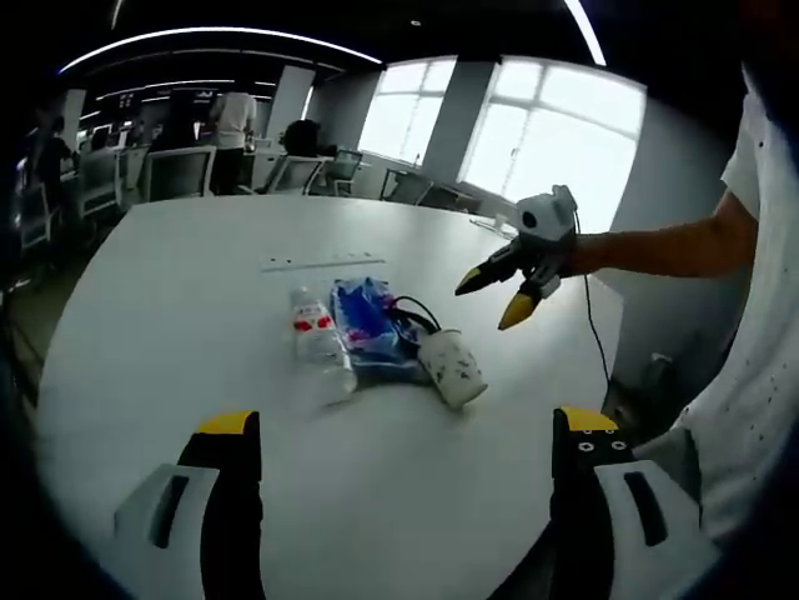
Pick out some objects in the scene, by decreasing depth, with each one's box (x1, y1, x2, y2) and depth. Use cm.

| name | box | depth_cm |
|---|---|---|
| office chair | [312, 150, 363, 196] | 291.1 |
| office chair | [258, 155, 325, 195] | 158.1 |
| blue plastic bag | [331, 278, 429, 384] | 31.9 |
| white paper cup | [418, 329, 487, 409] | 29.7 |
| clear plastic bottle | [291, 288, 357, 405] | 25.6 |

